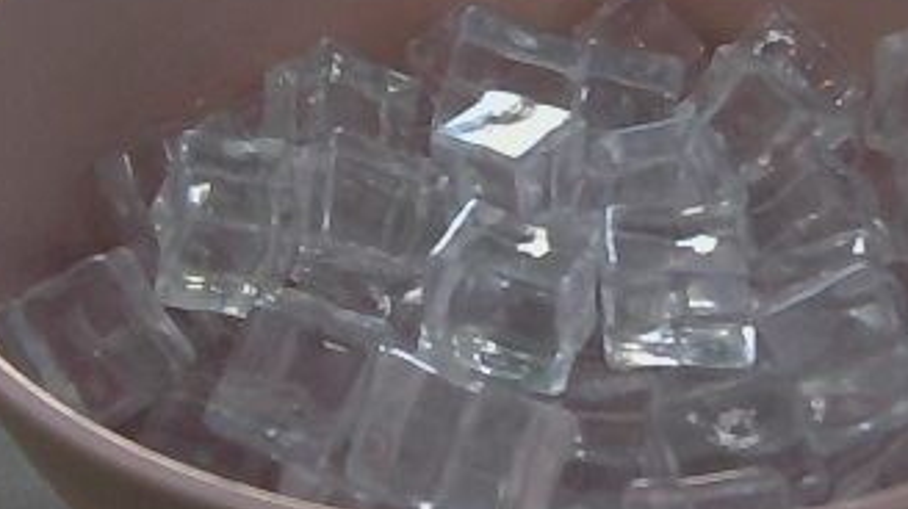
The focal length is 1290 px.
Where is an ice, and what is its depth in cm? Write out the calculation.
Location: (84, 333)
Edge pixels: (55, 278), (139, 411)
Size in pixels = √((139 − 55)² + (411 − 278)²) = 157 px
Real size ≈ 2.5 cm
Depth = focal length × real size / size in pixels = 1290 × 2.5 / 157 = 20.5 cm
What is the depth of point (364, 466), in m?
0.186
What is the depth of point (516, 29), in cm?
29.7
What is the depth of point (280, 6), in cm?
28.4
